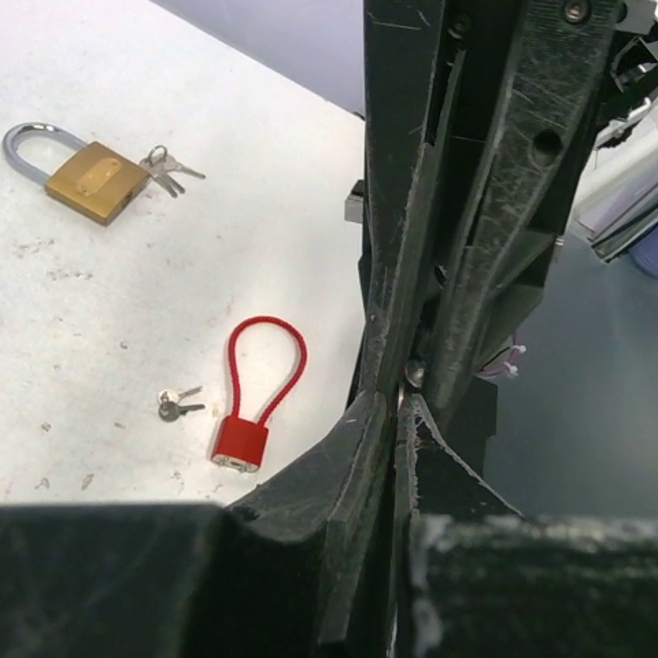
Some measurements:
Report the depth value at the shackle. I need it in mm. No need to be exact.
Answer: 477 mm.
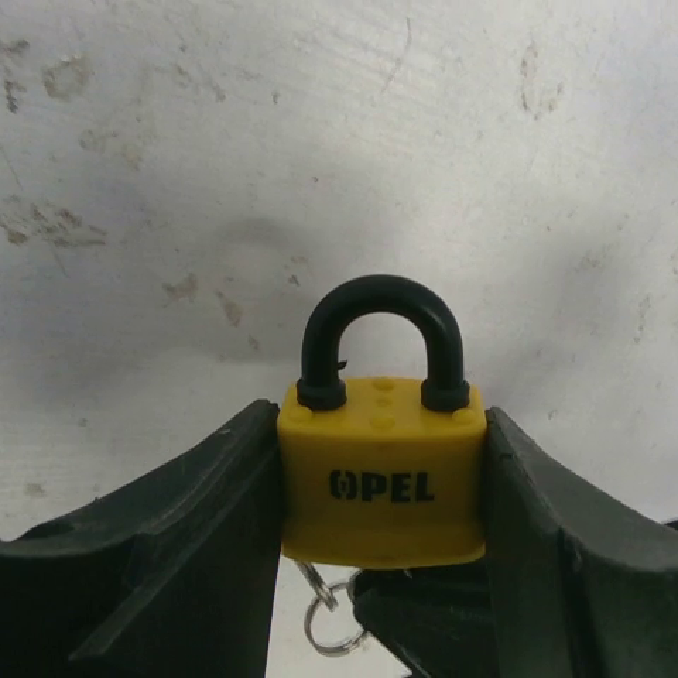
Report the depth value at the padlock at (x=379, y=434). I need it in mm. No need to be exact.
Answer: 120 mm.
